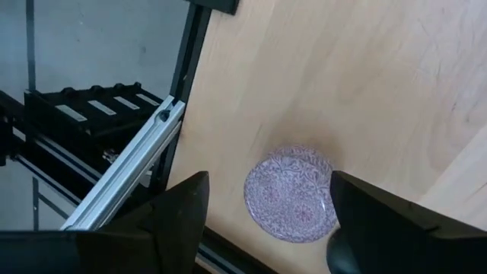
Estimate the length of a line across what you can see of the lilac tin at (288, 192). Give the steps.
Real size ≈ 6.0 cm
Endpoints: (284, 148), (294, 242)
Apparent size = √((294 - 284)² + (242 - 148)²) = 95 px
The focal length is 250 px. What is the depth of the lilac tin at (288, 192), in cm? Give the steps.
Depth = focal length × real size / apparent size = 250 × 6.0 / 95 = 15.8 cm
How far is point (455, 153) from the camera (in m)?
0.143
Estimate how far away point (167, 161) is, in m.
0.236
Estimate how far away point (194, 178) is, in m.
0.097
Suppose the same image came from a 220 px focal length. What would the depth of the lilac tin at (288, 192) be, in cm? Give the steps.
Depth = focal length × real size / apparent size = 220 × 6.0 / 95 = 13.9 cm
